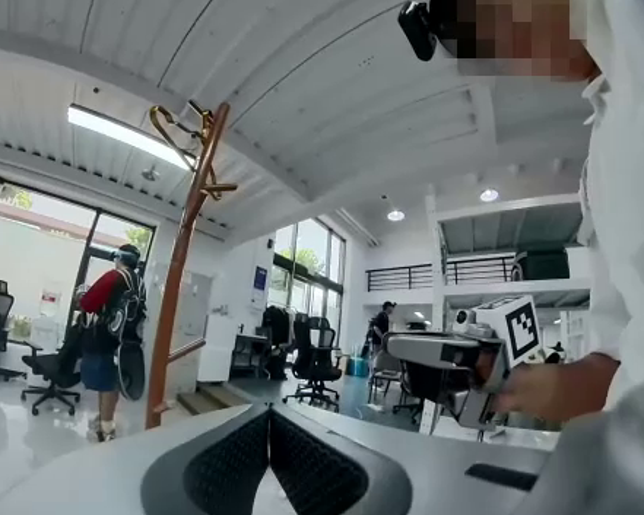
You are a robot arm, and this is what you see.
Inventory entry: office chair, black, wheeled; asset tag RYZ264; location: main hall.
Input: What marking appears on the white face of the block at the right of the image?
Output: It bears a black, square, blocky pattern resembling a fiducial marker.
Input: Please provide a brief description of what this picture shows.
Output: The picture shows a bright, high-ceilinged indoor space with office chairs, a wooden coat stand and several people, one of whom, at the right, has a hand on a grey device, while dark gripper jaws appear in the foreground.
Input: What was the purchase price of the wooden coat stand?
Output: The purchase price cannot be determined from the photograph.
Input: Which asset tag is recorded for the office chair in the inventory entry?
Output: The recorded asset tag is RYZ264.
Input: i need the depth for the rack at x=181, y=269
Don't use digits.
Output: forty centimetres
